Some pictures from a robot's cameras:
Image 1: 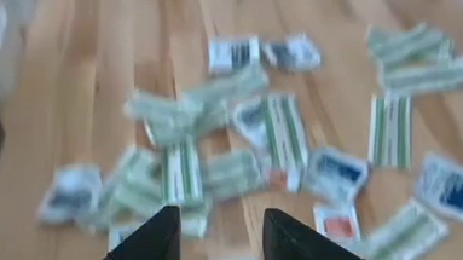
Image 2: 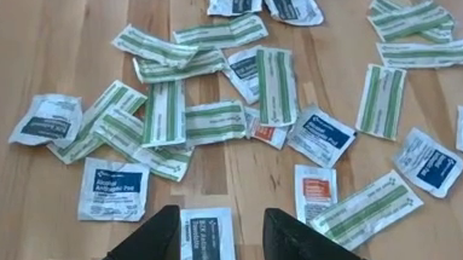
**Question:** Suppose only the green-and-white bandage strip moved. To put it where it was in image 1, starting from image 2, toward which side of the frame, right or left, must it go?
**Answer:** Right.

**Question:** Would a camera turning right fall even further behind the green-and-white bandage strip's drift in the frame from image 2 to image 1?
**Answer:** No.

